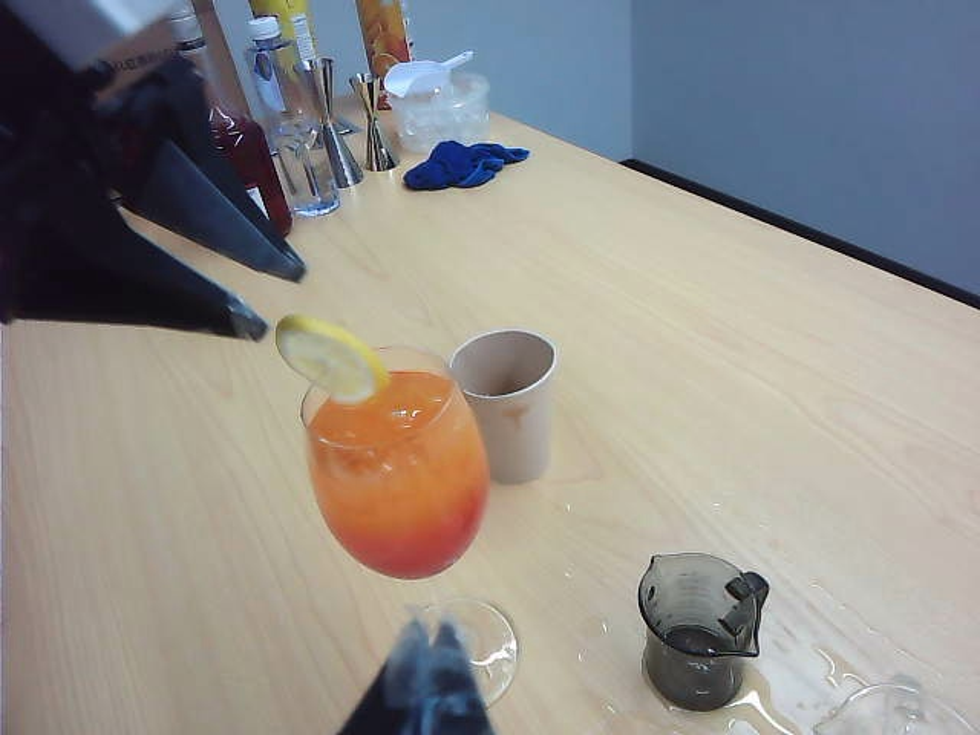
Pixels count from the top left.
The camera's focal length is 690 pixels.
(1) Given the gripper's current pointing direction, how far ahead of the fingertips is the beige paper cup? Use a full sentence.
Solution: The beige paper cup lies ahead of the gripper tips, along the gripper axis, by 37.5 cm.
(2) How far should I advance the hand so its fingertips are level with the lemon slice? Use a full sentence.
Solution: Projected onto the approach axis, the distance from the fingertips to the lemon slice comes to 18.8 cm.
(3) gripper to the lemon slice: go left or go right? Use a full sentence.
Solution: To grasp the lemon slice, the jaws have to slide left.
